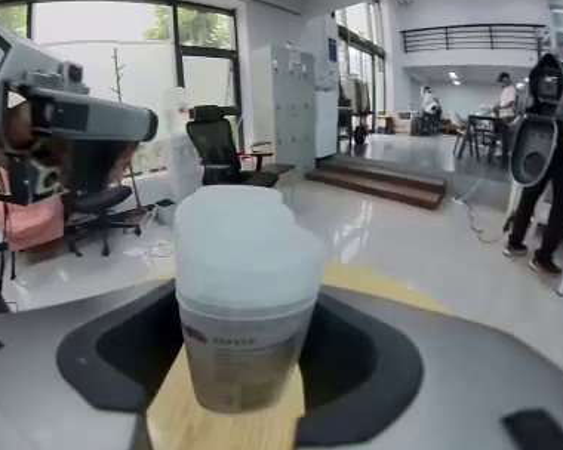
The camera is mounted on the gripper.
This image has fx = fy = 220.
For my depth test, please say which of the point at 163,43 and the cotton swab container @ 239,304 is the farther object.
the point at 163,43

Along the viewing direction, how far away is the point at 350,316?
0.08 m

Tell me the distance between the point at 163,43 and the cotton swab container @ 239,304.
3.12 m

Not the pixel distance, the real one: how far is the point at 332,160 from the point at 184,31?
2.91 m

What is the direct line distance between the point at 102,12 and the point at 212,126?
1.97 m

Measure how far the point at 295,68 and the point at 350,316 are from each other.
3.23 m

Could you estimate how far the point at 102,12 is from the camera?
1.22 m

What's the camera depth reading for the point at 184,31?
1.96 m

